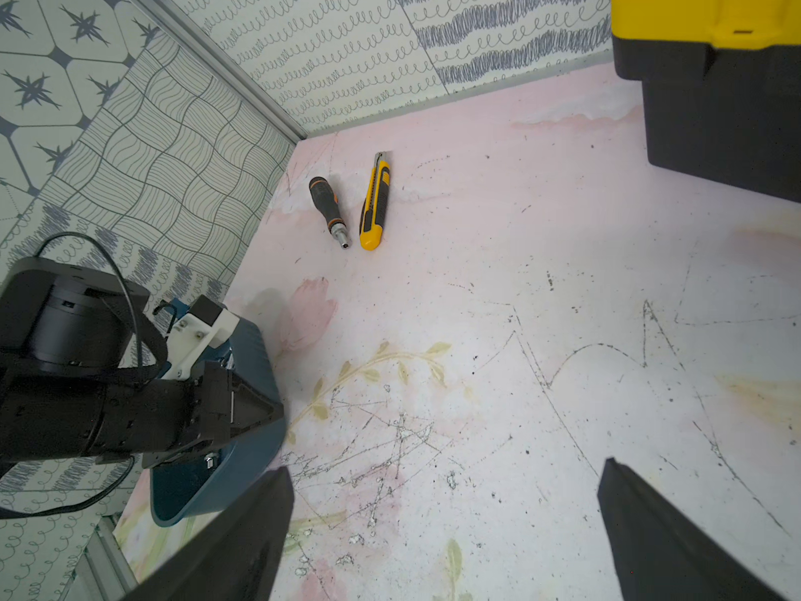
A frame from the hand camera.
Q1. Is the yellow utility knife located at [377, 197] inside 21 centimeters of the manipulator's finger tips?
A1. No.

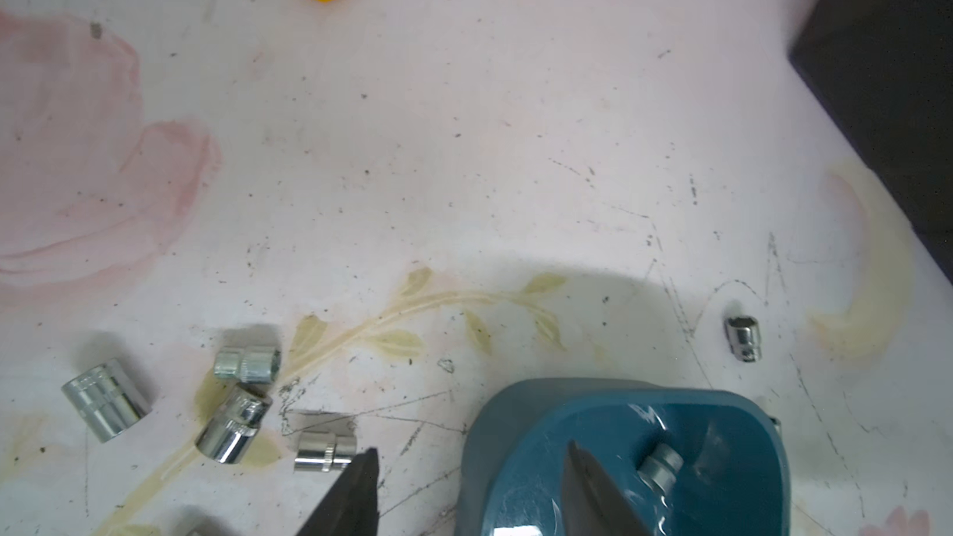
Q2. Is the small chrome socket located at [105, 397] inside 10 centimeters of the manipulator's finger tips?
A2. No.

